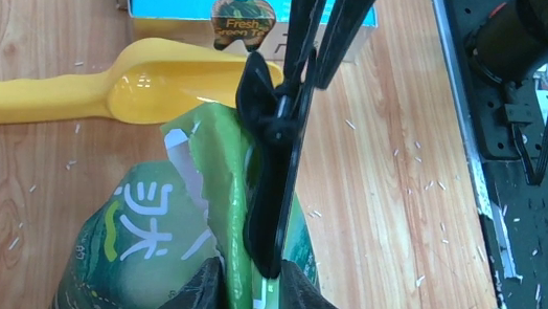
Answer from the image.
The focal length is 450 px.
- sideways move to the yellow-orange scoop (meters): left by 0.057
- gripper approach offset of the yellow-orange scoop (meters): 0.179
